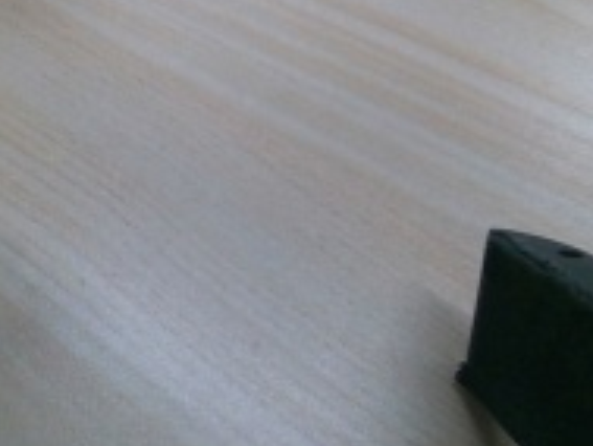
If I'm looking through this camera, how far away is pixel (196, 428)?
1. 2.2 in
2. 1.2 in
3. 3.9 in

3.

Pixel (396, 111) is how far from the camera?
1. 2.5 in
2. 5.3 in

2.

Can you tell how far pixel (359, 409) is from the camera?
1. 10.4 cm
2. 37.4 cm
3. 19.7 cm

1.

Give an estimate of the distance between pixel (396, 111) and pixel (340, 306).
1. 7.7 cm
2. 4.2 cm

2.

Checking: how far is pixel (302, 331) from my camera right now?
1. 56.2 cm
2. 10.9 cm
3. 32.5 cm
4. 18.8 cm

2.

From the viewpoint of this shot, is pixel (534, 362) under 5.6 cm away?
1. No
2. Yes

1.

